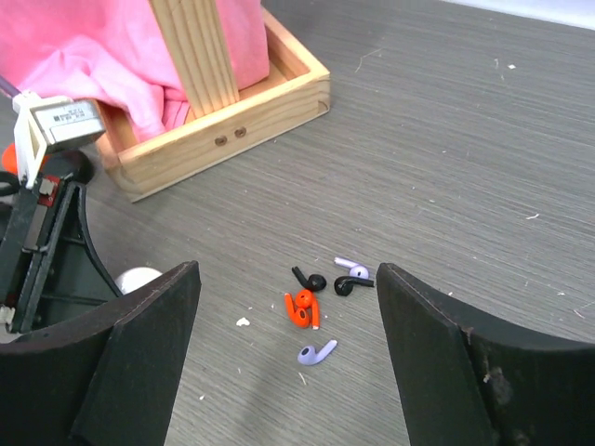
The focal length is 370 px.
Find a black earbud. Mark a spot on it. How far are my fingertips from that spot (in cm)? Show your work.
Where the fingertips would meet: pixel (287, 271), depth ≈ 14.9 cm
Black earbud: pixel (314, 282), depth ≈ 29.9 cm
Forward = object depth - fingertip depth = 29.9 - 14.9 = 15.0 cm
Right of the fingertips ≈ 2.0 cm
Down from the fingertips ≈ 2.8 cm
Straight-line distance = √(forward² + right² + down²) = √(15.0² + 2.0² + 2.8²) = 15.4 cm
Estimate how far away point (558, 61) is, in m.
0.424
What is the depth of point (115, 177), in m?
0.330
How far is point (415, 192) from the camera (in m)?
0.348
